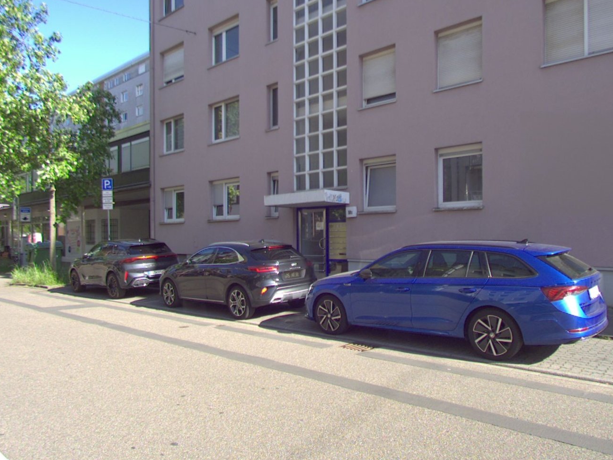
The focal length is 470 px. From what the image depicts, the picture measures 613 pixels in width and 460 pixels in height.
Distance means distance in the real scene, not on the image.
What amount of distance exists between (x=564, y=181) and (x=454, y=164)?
2.88 m

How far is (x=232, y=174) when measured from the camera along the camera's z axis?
1642 cm

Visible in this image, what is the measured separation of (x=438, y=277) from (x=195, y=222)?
42.6 feet

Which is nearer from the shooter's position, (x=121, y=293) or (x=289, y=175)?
(x=121, y=293)

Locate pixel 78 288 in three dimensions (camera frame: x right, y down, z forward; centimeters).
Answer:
(-705, 175, 1470)

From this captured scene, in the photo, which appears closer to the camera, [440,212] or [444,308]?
[444,308]

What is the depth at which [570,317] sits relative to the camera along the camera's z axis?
542cm

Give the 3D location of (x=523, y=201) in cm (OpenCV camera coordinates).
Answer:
(454, -59, 982)

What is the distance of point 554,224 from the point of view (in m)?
9.40

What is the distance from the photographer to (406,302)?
6691 mm

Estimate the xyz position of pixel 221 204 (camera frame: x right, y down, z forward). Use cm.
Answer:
(-309, -88, 1717)

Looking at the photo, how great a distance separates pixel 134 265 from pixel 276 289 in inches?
216

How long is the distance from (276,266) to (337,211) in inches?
284

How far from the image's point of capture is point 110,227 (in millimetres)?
28524

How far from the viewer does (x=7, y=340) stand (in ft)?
24.7

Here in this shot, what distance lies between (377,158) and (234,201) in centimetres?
816

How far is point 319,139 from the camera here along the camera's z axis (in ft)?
50.7

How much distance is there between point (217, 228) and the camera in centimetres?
1697

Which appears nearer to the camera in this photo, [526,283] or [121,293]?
[526,283]

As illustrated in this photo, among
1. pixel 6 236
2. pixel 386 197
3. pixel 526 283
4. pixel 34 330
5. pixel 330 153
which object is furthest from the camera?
pixel 6 236

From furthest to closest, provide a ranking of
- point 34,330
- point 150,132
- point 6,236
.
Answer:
1. point 6,236
2. point 150,132
3. point 34,330

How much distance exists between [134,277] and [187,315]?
127 inches

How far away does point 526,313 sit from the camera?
5.62m
